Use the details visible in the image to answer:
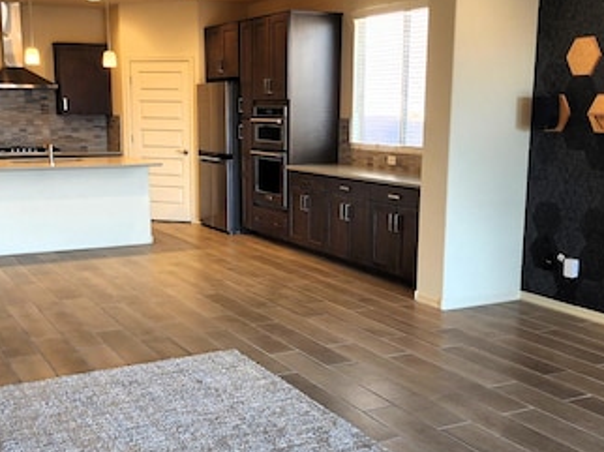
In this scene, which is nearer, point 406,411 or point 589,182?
point 406,411

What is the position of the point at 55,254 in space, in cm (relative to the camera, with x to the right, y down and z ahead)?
(-237, 27, 703)

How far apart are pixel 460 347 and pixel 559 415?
40.6 inches

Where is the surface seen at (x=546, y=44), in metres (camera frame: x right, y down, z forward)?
(1.71, -1.27, 5.37)

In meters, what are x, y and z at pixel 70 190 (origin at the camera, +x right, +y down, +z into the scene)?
(-2.25, -0.34, 7.14)

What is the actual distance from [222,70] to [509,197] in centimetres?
428

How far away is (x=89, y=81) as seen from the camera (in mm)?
9665

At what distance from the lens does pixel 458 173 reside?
5.31 metres

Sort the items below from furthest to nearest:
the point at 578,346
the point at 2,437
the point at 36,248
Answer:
1. the point at 36,248
2. the point at 578,346
3. the point at 2,437

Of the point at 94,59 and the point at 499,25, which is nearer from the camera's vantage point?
the point at 499,25

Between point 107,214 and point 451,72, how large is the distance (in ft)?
12.5

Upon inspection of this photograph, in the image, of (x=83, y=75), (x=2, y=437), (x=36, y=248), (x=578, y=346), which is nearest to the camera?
(x=2, y=437)

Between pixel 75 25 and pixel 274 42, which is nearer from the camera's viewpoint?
pixel 274 42

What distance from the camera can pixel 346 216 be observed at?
6753mm

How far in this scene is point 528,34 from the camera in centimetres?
541

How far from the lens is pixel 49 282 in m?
5.92

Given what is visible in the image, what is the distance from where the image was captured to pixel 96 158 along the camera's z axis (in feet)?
26.1

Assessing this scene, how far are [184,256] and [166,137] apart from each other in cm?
256

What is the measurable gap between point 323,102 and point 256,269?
209 centimetres

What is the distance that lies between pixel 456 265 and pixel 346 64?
3.04m

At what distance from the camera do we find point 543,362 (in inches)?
168

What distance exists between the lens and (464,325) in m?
5.01

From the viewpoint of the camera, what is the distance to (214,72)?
29.0 ft
